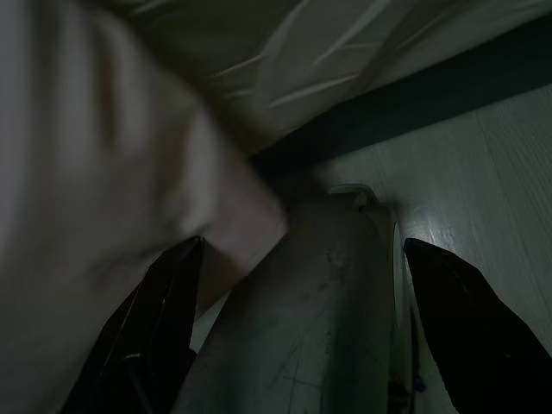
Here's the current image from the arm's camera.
I want to know how far the surface at (115, 322) is from the camera.
73 millimetres
closest to cam between the surface at (28, 320) and the surface at (167, 244)?
The surface at (28, 320)
Now find how far the surface at (15, 278) is from the surface at (45, 67).
50 millimetres
